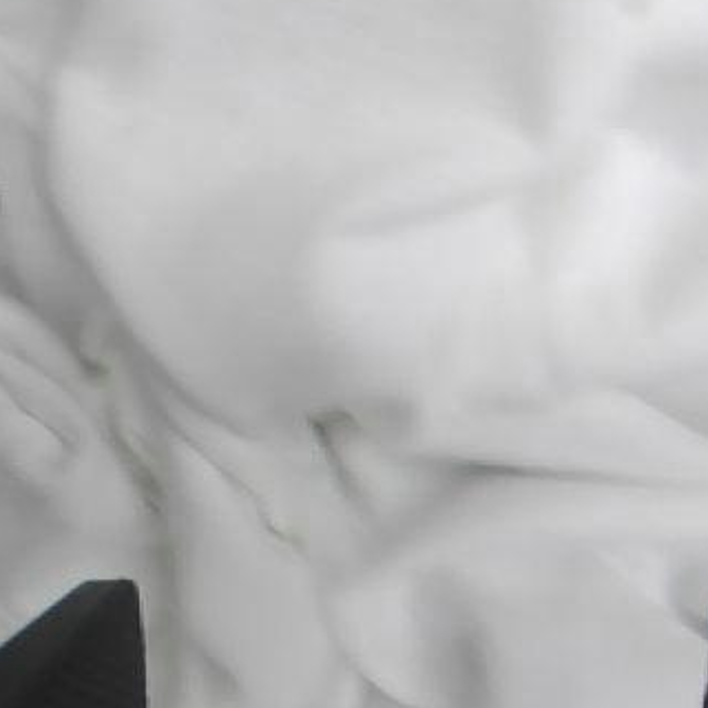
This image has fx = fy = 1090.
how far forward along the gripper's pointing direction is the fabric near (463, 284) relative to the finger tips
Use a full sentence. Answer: Looking down the gripper's axis, the fingertips are behind the fabric near (463, 284) by 5.8 centimetres.
